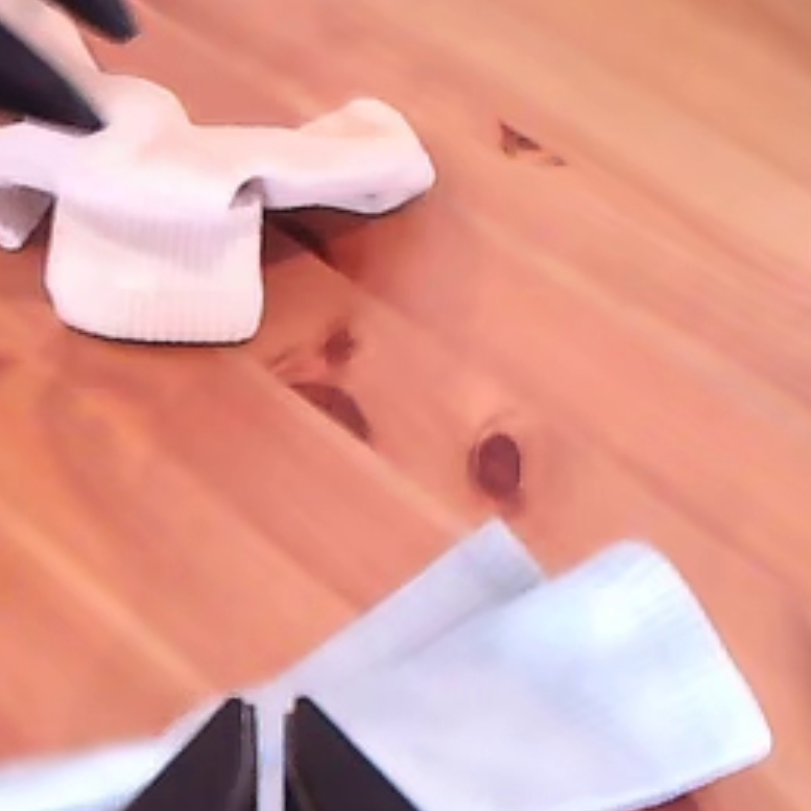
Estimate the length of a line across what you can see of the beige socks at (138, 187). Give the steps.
True size ≈ 8.4 cm
Opposite edges: (86, 333), (172, 95)
Size in pixels = sqrt((172 - 86)^2 + (333 - 95)^2) = 253 px
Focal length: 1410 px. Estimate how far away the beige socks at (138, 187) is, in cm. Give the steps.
Depth = focal length * true size / size in pixels = 1410 * 8.4 / 253 = 46.8 cm
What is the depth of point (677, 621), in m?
0.393
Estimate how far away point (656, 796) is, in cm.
38.6
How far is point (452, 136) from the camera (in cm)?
51.6
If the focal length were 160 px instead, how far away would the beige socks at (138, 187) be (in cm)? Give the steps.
Depth = focal length * true size / size in pixels = 160 * 8.4 / 253 = 5.3 cm
